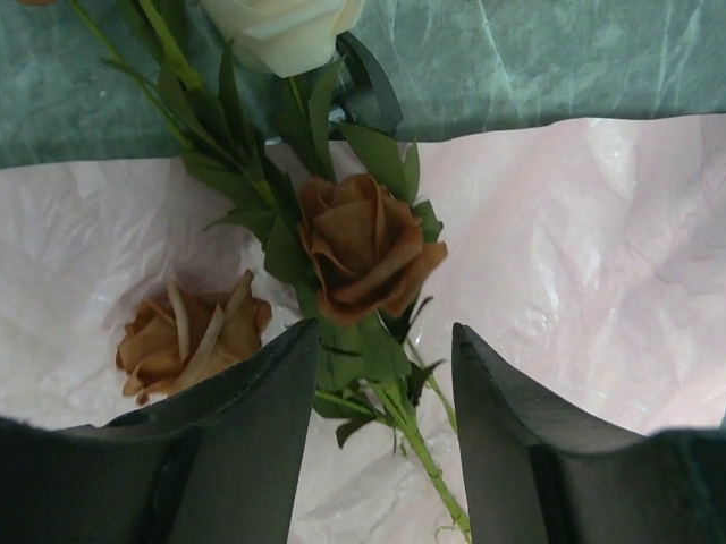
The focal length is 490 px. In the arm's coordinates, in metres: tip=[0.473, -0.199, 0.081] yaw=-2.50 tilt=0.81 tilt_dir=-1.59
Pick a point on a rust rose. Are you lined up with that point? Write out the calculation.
Rust rose: pixel (361, 231)
Spot straight below the gripper: (309, 283)
Error right in the picture ≈ -0.002 m
Error up in the picture ≈ 0.029 m
Picture right, in the arm's axes = (cos(yaw), sin(yaw)) = (cos(-2.50), sin(-2.50)) = (-0.801, -0.598)
Picture up, in the arm's axes = (-sin(yaw), cos(yaw)) = (0.598, -0.801)
Move = error right × picture right + error up × picture up = -0.002 × (-0.801, -0.598) + 0.029 × (0.598, -0.801) = (0.019, -0.022) m
New position = tip + move = (0.473, -0.199) + (0.019, -0.022) = (0.492, -0.221) m
Distance to move = √(0.019² + (-0.022)²) = 0.029 m
Lined up (within 0.02 m)? 0.029 ≥ 0.02, so no
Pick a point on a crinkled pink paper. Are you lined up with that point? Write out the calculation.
Crinkled pink paper: pixel (598, 209)
Spot straight below the gripper: (309, 283)
Error right in the picture ≈ 0.168 m
Error up in the picture ≈ 0.019 m
Picture right, in the arm's axes = (cos(yaw), sin(yaw)) = (cos(-2.50), sin(-2.50)) = (-0.801, -0.598)
Picture up, in the arm's axes = (-sin(yaw), cos(yaw)) = (0.598, -0.801)
Move = error right × picture right + error up × picture up = 0.168 × (-0.801, -0.598) + 0.019 × (0.598, -0.801) = (-0.123, -0.116) m
New position = tip + move = (0.473, -0.199) + (-0.123, -0.116) = (0.350, -0.315) m
Distance to move = √((-0.123)² + (-0.116)²) = 0.169 m
Lined up (within 0.02 m)? 0.169 ≥ 0.02, so no
